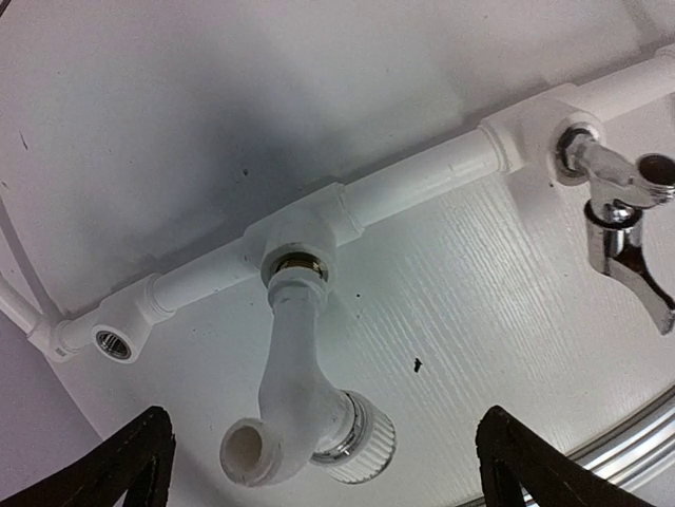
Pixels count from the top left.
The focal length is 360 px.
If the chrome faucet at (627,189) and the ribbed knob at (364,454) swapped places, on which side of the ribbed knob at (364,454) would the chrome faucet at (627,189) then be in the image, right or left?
left

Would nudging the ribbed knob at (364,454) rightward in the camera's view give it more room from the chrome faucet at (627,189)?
no

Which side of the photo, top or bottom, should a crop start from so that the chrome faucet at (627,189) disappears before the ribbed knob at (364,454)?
top

